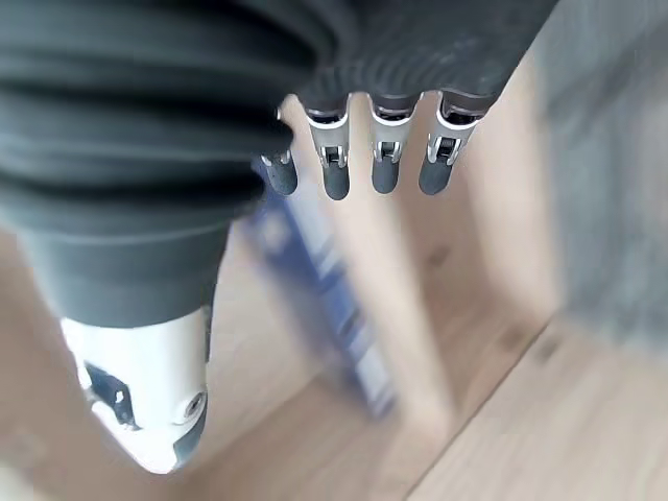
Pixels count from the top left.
### Work out how far point (x=85, y=281) is from the camera's viewpoint. (Unit: cm) Leave out the unit.
6.5

### Say how much deeper point (x=456, y=140) sits than point (x=137, y=253). (Unit: cm) Leave out the unit.
9.0

### camera distance: point (x=461, y=177) less than point (x=374, y=68)? Return a boolean.
false

### Please estimate how far point (x=456, y=140) lies from point (x=374, y=68). (Unit: cm) Leave out the unit.
9.3

### Give me the depth of point (x=242, y=170). (Unit: cm) Leave out the unit.
6.6

### What distance is point (x=396, y=22) from the camera at? (Unit: cm) Leave out the unit.
6.5

### How far is point (x=85, y=281) to point (x=396, y=22)? (Unit: cm) Leave out the unit.
8.1

